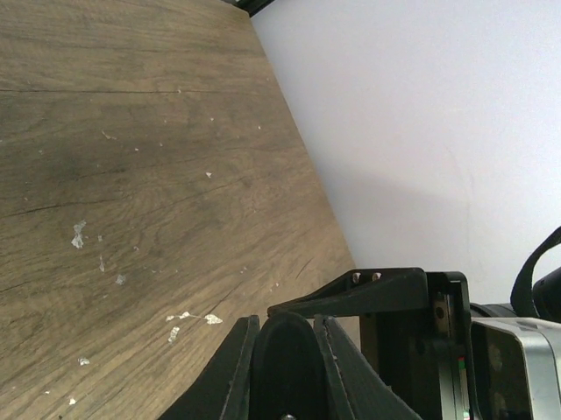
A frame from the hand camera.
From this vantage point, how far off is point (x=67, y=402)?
21.6 cm
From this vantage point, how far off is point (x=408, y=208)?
69.5 cm
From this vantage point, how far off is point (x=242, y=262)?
40.7 cm
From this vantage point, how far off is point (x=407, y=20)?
60.4 cm
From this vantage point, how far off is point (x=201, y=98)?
44.0 cm
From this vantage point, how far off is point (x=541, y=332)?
12.8 cm
